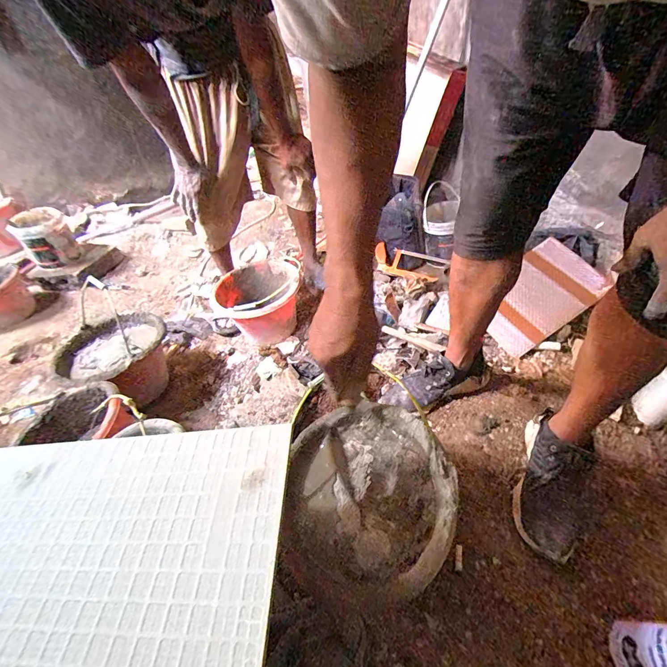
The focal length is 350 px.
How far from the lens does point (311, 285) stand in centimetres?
136.5

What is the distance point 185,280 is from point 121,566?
1379 millimetres

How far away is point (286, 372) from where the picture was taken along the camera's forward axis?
931mm

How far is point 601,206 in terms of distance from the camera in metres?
1.154

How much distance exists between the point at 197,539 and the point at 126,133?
8.388ft

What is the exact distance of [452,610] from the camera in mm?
577

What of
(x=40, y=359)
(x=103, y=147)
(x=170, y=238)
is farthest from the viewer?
(x=103, y=147)

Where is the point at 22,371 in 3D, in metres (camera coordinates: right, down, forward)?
(-1.034, 0.127, 1.161)

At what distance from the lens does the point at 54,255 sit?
4.871 feet

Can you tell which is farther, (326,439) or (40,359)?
(40,359)

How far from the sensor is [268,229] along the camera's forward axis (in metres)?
1.857

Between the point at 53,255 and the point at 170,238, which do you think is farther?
the point at 170,238

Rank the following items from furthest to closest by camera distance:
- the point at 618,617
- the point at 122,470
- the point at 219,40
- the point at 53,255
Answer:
the point at 53,255, the point at 219,40, the point at 618,617, the point at 122,470

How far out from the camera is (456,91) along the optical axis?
1336 mm

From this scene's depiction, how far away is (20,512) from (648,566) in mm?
1031

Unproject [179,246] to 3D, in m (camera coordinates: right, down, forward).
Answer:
(-0.798, -0.453, 1.810)

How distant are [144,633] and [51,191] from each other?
8.666 feet

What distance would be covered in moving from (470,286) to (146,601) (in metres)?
0.675

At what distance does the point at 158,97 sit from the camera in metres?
0.988

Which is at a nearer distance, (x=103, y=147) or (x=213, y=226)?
(x=213, y=226)

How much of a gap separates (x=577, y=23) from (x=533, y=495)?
2.240ft

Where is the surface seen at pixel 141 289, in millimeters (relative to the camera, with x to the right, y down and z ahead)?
(-841, -192, 1526)

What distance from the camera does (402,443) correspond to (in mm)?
602
